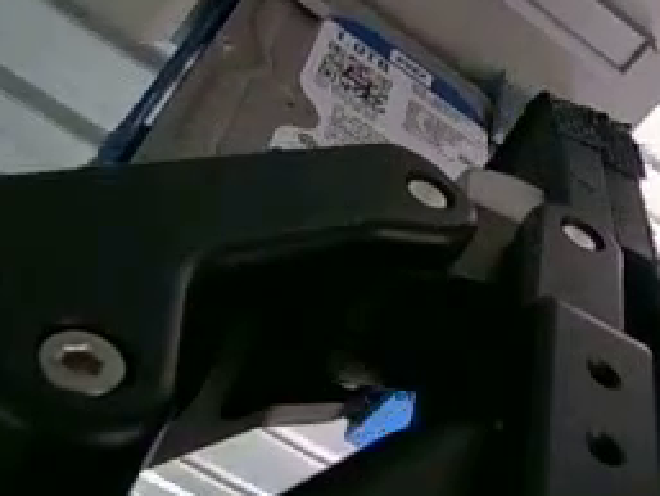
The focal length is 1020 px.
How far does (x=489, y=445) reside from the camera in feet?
0.286

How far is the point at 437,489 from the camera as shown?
0.083 metres

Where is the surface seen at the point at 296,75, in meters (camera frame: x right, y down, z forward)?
(-0.008, -0.044, 0.263)

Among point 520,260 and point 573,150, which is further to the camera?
point 573,150

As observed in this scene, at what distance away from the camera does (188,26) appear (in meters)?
0.286

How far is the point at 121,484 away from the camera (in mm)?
74

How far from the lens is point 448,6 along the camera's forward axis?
1.046 ft

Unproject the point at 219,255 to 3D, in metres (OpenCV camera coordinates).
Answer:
(-0.009, 0.001, 0.091)

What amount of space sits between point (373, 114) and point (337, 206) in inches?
6.83

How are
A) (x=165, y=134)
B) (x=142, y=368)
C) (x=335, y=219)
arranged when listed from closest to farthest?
(x=142, y=368)
(x=335, y=219)
(x=165, y=134)

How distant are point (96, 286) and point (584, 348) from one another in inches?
1.67

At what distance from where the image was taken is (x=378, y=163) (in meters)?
0.114

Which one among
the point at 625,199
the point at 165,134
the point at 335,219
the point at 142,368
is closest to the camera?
the point at 142,368

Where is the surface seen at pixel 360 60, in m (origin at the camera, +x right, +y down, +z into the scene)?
(0.009, -0.053, 0.291)

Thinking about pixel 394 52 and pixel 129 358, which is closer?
pixel 129 358

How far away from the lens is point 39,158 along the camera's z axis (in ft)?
1.283

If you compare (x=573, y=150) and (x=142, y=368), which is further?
(x=573, y=150)

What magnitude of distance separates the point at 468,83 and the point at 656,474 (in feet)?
0.848

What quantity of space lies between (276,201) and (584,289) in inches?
1.33

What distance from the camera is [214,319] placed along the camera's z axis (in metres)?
0.096

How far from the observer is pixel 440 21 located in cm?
32.2
